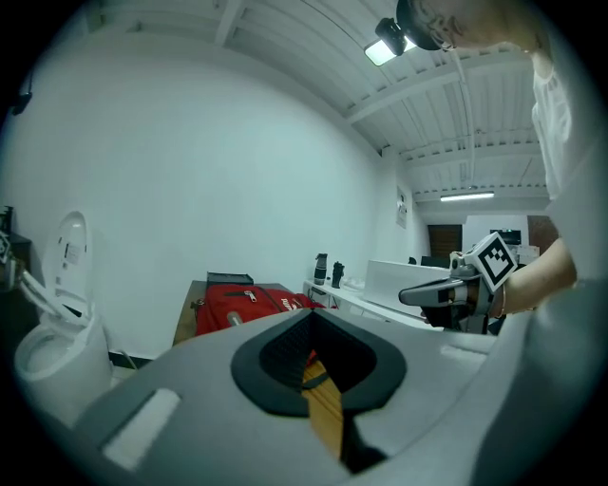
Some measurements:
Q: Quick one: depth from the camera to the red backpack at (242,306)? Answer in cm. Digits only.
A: 30.0
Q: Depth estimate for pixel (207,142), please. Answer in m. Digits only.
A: 0.673
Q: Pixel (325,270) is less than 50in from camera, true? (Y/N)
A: Y
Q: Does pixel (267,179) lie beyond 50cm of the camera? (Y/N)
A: Y
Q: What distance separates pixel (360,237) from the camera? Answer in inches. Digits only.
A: 63.7
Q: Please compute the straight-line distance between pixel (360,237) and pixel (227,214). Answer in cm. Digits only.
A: 138.9
